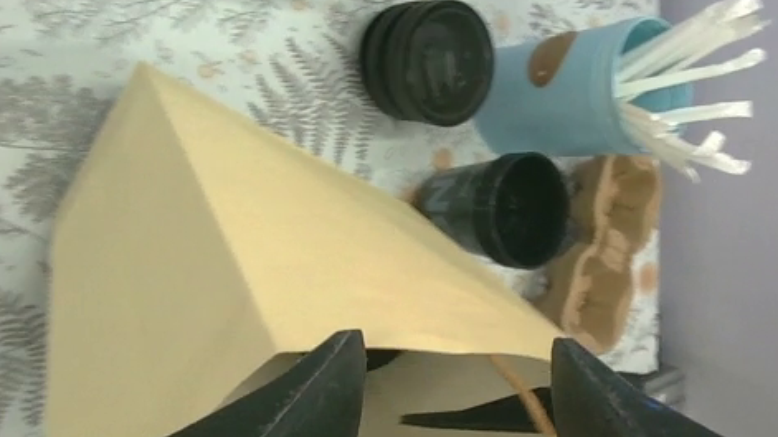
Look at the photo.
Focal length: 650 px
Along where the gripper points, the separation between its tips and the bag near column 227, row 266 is 2.1 inches.
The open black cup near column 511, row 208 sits 15.0 inches from the gripper's fingertips.
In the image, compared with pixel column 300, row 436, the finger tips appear higher.
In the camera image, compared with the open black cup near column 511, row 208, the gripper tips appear lower.
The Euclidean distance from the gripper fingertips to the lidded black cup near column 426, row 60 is 14.5 inches.
